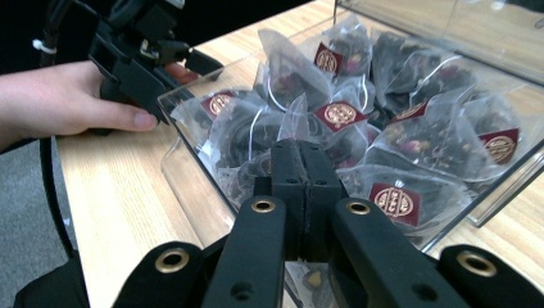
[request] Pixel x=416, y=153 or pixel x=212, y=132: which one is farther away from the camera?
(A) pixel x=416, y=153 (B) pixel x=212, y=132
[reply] (B) pixel x=212, y=132
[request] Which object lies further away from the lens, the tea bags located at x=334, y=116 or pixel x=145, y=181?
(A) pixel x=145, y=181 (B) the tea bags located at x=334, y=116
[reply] (A) pixel x=145, y=181
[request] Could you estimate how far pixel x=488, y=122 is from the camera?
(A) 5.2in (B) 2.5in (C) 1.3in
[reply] (A) 5.2in
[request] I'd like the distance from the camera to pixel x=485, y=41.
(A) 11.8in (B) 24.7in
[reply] (A) 11.8in
